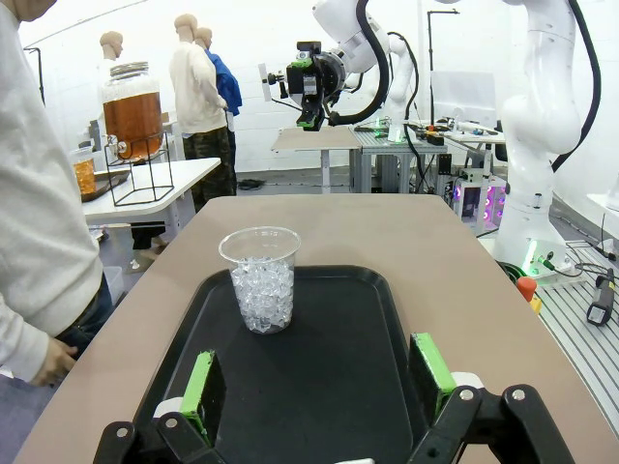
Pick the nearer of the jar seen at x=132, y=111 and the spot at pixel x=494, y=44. the jar seen at x=132, y=111
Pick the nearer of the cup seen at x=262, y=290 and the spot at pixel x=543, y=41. the cup seen at x=262, y=290
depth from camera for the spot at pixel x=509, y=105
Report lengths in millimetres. 648mm
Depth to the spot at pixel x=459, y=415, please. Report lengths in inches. 3.1in
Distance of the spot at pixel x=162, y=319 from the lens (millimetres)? 431mm
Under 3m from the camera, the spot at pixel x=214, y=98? yep
